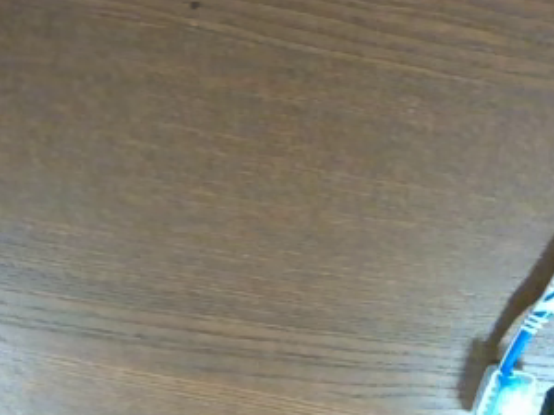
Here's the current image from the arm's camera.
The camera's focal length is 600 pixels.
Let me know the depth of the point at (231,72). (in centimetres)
Approximately 28.0cm
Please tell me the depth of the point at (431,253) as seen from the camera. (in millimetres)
Approximately 297mm
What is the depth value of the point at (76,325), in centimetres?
Approximately 31.2cm
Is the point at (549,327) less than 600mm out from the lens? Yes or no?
Yes
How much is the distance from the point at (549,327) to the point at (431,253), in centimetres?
Approximately 7.3cm
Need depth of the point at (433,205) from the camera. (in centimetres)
Approximately 29.1cm
